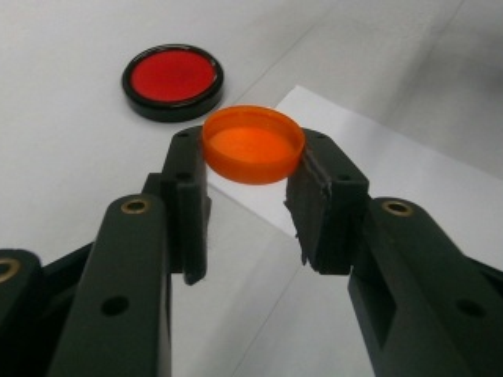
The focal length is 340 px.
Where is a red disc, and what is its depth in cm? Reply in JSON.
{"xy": [172, 77], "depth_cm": 22.9}
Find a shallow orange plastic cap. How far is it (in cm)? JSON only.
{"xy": [253, 140], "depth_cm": 8.7}
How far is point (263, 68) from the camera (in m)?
0.254
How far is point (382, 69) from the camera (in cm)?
25.5
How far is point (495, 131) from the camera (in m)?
0.220
